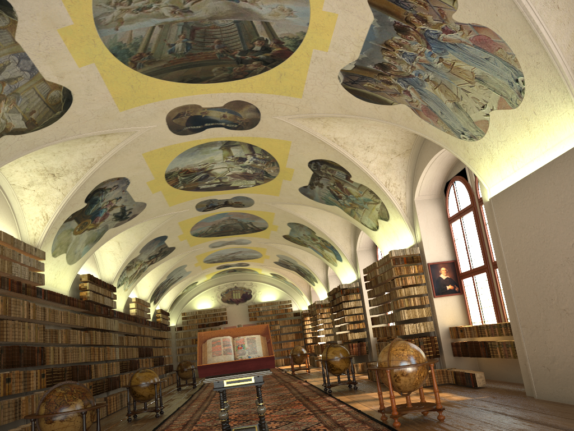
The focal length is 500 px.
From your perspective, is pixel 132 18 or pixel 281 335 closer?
pixel 132 18

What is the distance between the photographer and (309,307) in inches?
1278

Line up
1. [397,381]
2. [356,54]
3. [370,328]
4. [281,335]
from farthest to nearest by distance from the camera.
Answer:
[281,335] > [370,328] > [356,54] > [397,381]

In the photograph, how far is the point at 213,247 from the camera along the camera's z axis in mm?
28412

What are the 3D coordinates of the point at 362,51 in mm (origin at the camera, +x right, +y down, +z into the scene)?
(1468, -3361, 9605)

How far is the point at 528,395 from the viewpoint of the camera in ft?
32.2

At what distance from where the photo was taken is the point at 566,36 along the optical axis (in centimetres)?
726

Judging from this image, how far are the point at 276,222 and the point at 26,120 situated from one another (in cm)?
1442

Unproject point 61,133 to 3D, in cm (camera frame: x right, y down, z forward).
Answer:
(-497, -202, 1098)

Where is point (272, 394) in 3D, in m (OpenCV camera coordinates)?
(-0.49, 5.58, 16.38)

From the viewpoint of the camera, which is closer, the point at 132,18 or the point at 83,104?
the point at 132,18

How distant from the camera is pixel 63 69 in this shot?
921cm

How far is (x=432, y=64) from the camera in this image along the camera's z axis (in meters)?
9.13

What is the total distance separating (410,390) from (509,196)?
165 inches

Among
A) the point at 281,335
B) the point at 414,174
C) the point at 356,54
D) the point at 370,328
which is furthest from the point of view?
the point at 281,335

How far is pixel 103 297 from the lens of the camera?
19046 millimetres

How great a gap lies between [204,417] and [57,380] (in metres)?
4.25

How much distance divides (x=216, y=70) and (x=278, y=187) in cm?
798

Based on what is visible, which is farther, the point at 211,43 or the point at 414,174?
the point at 414,174

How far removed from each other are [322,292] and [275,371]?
5.63 meters

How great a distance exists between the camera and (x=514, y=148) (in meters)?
9.11

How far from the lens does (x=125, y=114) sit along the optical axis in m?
11.6

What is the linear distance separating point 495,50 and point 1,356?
11.2 metres
